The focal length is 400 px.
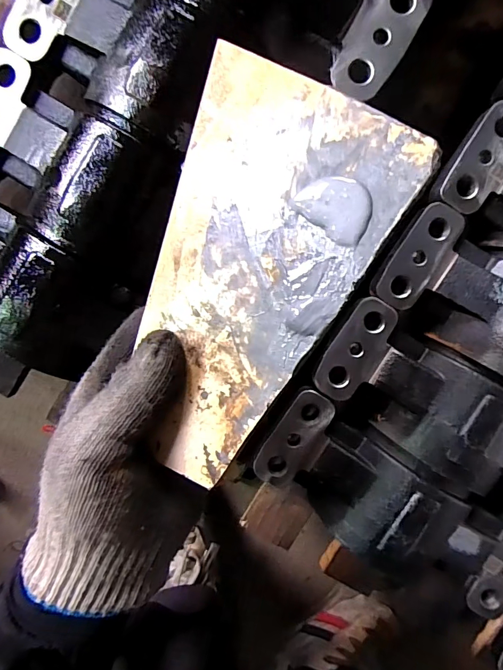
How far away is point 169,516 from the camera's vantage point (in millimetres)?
205

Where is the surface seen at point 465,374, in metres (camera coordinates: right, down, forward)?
(0.157, 0.029, 0.296)

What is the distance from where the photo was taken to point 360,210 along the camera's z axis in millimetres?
164

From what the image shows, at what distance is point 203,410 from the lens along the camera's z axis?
0.193m

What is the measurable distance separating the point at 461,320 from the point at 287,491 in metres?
0.237

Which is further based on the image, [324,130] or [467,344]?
[467,344]

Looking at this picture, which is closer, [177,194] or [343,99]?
[343,99]

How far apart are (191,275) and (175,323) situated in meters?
0.024

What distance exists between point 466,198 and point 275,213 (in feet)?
0.656

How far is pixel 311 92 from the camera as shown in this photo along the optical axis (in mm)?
171

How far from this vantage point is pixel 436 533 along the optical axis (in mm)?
303

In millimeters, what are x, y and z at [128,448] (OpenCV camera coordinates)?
(-55, 50, 179)

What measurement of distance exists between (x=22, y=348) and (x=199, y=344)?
5.76 inches

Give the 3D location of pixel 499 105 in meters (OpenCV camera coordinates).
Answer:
(0.181, -0.168, 0.294)

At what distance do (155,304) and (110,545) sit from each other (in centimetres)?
11.3

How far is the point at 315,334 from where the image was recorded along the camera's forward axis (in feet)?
0.562

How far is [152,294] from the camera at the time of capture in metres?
0.202

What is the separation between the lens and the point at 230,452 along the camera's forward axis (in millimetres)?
188

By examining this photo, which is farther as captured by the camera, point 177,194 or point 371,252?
point 177,194

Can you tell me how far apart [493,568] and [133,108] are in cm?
42.6

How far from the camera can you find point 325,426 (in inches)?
12.72

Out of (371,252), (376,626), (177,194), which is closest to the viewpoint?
(371,252)

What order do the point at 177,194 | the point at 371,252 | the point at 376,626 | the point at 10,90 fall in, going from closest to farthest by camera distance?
1. the point at 371,252
2. the point at 177,194
3. the point at 10,90
4. the point at 376,626
